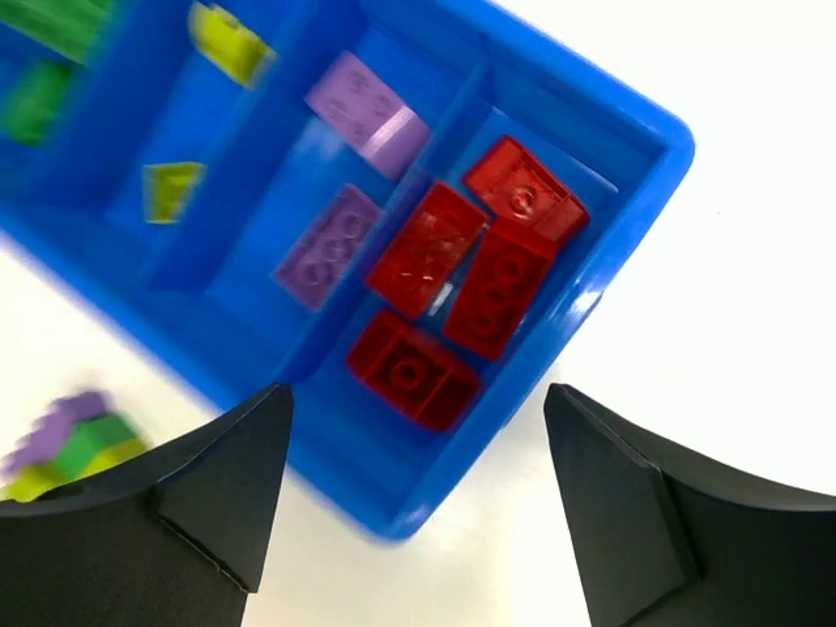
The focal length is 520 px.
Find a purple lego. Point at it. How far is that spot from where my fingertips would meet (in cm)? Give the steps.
Where the fingertips would meet: pixel (417, 394), depth ≈ 14.9 cm
Purple lego: pixel (349, 98), depth ≈ 24.2 cm
Forward = object depth - fingertip depth = 24.2 - 14.9 = 9.3 cm
Right of the fingertips ≈ -3.4 cm
Down from the fingertips ≈ -12.6 cm
Straight-line distance = sqrt(forward^2 + right^2 + down^2) = sqrt(9.3^2 + (-3.4)^2 + (-12.6)^2) = 16.0 cm
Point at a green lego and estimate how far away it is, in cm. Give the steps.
Pixel: (99, 434)
Edge pixels: (76, 426), (96, 457)
Apparent size = sqrt((96 - 76)^2 + (457 - 426)^2) = 37 px
Actual size ≈ 2.2 cm
Depth = focal length * actual size / apparent size = 520 * 2.2 / 37 = 30.9 cm
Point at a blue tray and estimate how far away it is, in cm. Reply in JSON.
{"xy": [190, 286], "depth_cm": 28.1}
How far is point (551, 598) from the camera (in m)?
0.280
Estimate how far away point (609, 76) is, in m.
0.185
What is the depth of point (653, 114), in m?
0.183
